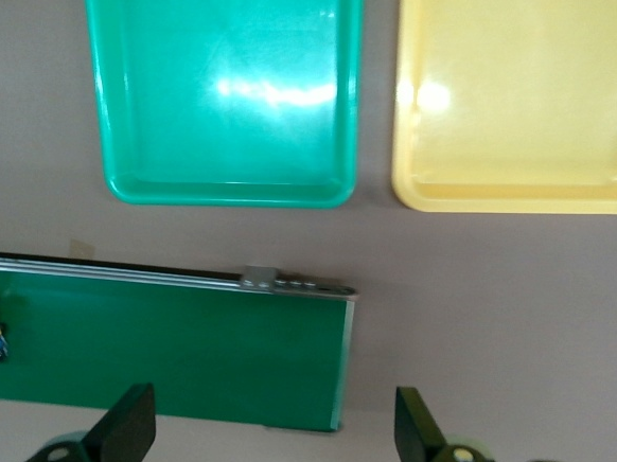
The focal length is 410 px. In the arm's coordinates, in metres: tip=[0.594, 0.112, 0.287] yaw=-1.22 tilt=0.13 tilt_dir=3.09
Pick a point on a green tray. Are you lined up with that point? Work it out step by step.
Green tray: pixel (226, 91)
Where the gripper would land: (307, 239)
Offset right in the picture ≈ -0.078 m
Offset up in the picture ≈ 0.152 m
Picture right, in the arm's axes = (cos(yaw), sin(yaw)) = (cos(-1.22), sin(-1.22)) = (0.344, -0.939)
Picture up, in the arm's axes = (-sin(yaw), cos(yaw)) = (0.939, 0.344)
Move = offset right × picture right + offset up × picture up = -0.078 × (0.344, -0.939) + 0.152 × (0.939, 0.344) = (0.116, 0.126) m
Goal = tip + move = (0.594, 0.112) + (0.116, 0.126) = (0.710, 0.238) m
Distance to move = √(0.116² + 0.126²) = 0.171 m
Lined up (within 0.02 m)? 0.171 ≥ 0.02, so no
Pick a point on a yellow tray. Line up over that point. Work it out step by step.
Yellow tray: pixel (518, 110)
Where the gripper would land: (307, 239)
Offset right in the picture ≈ 0.212 m
Offset up in the picture ≈ 0.130 m
Picture right, in the arm's axes = (cos(yaw), sin(yaw)) = (cos(-1.22), sin(-1.22)) = (0.344, -0.939)
Picture up, in the arm's axes = (-sin(yaw), cos(yaw)) = (0.939, 0.344)
Move = offset right × picture right + offset up × picture up = 0.212 × (0.344, -0.939) + 0.130 × (0.939, 0.344) = (0.195, -0.154) m
Goal = tip + move = (0.594, 0.112) + (0.195, -0.154) = (0.789, -0.042) m
Distance to move = √(0.195² + (-0.154)²) = 0.248 m
Already lined up (within 0.02 m)? 0.248 ≥ 0.02, so no
